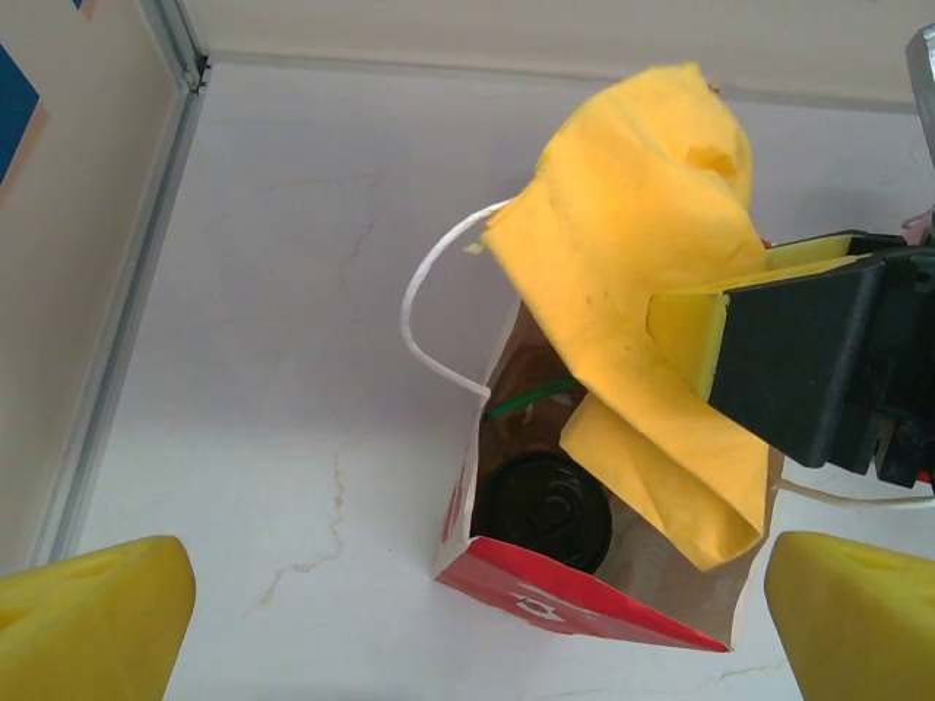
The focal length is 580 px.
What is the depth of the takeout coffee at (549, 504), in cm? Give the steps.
Real span ≈ 8.6 cm
Endpoints: (486, 482), (612, 526)
Apparent span = √((612 - 486)² + (526 - 482)²) = 133 px
Depth = focal length · real span / apparent span = 580 · 8.6 / 133 = 37.5 cm
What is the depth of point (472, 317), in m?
0.561
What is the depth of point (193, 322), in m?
0.538
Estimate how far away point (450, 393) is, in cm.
52.7
